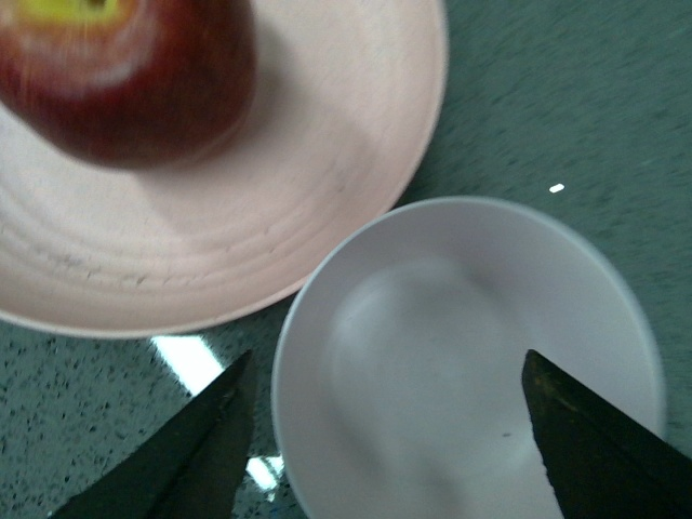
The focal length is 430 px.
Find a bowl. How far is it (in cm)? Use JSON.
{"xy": [325, 282], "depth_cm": 13.2}
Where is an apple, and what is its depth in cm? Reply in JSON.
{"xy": [129, 75], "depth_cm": 11.3}
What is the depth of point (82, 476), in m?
0.159
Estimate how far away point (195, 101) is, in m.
0.125
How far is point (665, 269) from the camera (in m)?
0.183
